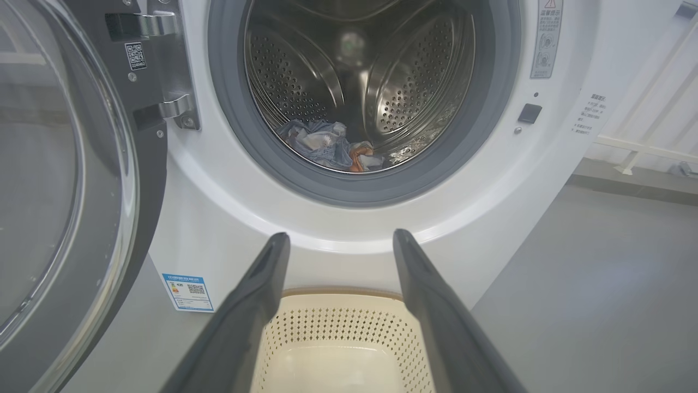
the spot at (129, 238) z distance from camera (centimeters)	15.7
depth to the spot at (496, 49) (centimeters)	26.5
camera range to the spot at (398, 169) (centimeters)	39.4
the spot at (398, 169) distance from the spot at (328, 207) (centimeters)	11.6
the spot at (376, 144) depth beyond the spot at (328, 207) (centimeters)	17.8
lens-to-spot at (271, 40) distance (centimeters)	52.2
